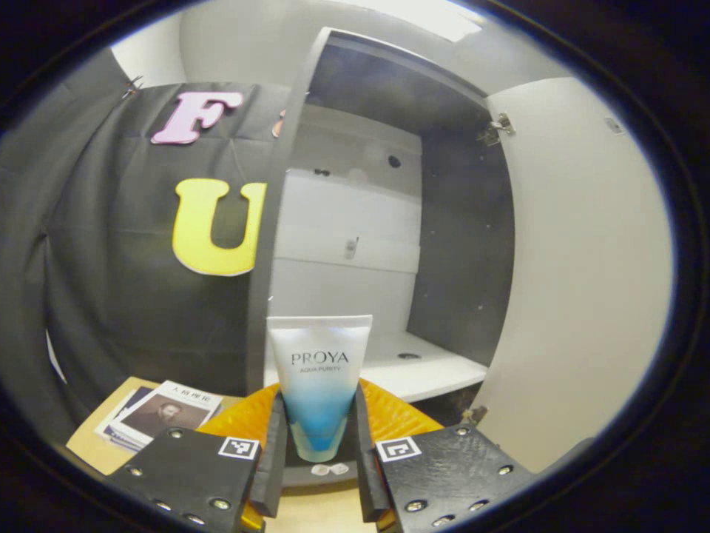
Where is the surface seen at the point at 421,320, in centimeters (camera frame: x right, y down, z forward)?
(16.9, 15.0, 55.6)

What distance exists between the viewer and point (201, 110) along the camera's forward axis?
0.555 m

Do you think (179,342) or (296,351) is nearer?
(296,351)

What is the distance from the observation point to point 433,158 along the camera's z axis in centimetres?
56.6

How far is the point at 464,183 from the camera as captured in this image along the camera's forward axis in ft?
1.524

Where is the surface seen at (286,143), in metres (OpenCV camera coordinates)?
(-0.054, -0.119, 0.170)

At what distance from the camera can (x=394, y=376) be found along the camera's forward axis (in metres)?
0.322

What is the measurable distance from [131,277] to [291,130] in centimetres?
67.4

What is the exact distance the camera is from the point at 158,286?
49.4cm

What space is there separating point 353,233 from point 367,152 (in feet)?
0.853

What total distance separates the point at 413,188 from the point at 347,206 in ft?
0.688

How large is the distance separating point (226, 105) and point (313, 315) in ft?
3.009

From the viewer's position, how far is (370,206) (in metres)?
0.555

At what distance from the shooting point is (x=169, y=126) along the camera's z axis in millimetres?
504

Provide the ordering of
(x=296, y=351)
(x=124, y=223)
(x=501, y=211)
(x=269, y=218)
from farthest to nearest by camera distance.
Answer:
(x=124, y=223) > (x=501, y=211) > (x=269, y=218) > (x=296, y=351)

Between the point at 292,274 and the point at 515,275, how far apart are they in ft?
1.402

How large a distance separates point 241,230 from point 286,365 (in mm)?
614

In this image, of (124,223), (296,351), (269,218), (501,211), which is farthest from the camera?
(124,223)

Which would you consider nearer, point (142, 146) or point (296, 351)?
point (296, 351)

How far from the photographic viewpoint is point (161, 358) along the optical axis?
48.1 centimetres

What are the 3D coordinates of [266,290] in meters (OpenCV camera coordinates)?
(-0.066, 0.020, 0.167)

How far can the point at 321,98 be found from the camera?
0.453m
